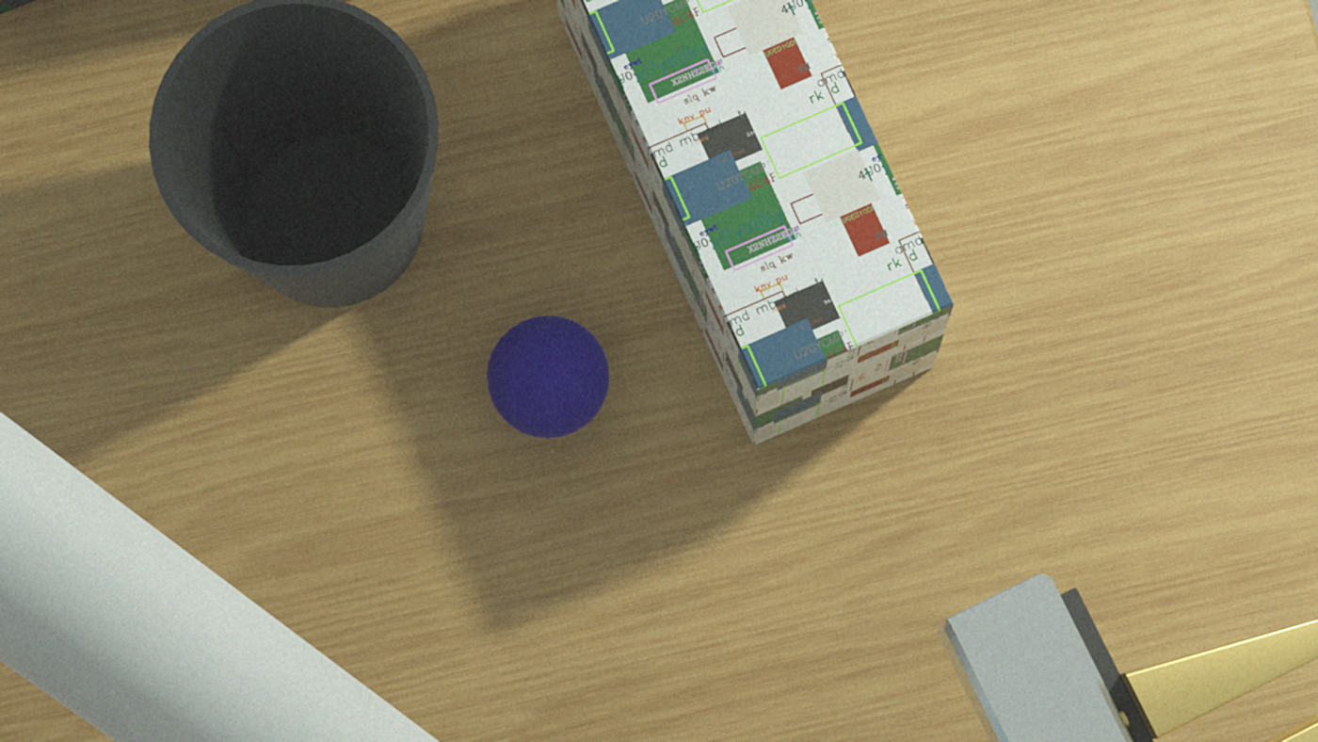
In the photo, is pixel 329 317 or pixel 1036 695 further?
pixel 329 317

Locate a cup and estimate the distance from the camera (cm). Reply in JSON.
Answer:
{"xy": [298, 147], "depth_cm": 114.6}

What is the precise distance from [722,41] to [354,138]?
0.509ft

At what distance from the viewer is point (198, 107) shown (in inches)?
42.20

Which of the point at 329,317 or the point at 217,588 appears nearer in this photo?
the point at 217,588

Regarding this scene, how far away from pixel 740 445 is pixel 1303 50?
232 mm

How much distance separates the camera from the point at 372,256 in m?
1.044

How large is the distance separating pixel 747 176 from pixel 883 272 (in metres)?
0.051

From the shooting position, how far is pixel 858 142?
1.045m

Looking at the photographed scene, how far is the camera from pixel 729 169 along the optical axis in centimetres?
104.5

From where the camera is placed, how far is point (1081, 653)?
3.255 ft

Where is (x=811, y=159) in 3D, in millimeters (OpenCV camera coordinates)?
(46, -64, 1045)

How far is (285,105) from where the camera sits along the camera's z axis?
111.8 cm

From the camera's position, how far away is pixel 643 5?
105.5 cm

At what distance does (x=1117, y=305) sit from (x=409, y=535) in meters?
0.245

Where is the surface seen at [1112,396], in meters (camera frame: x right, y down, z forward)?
(0.149, 0.009, 1.130)

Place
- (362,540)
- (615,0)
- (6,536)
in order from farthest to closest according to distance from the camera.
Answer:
1. (362,540)
2. (615,0)
3. (6,536)

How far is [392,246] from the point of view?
1055 mm
